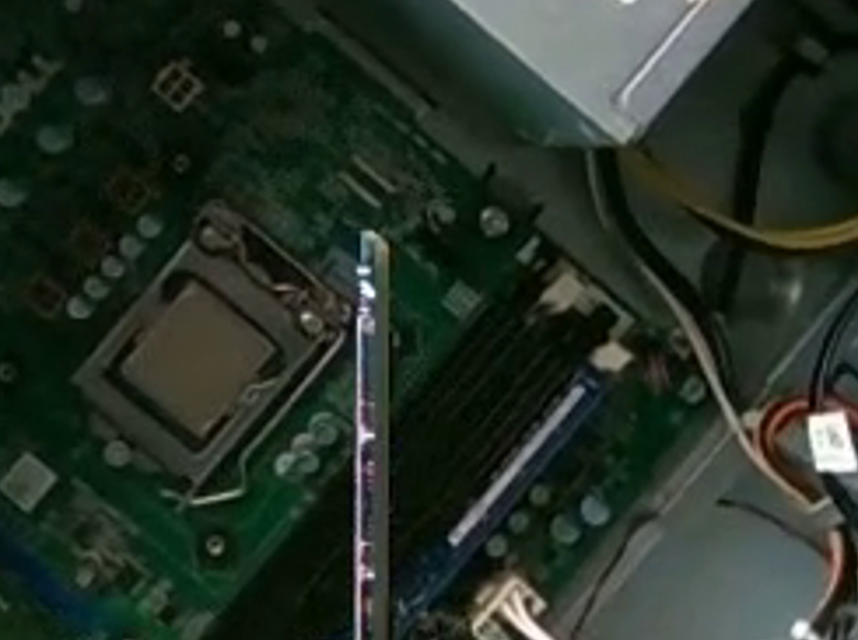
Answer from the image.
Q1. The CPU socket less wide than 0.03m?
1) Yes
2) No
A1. 2

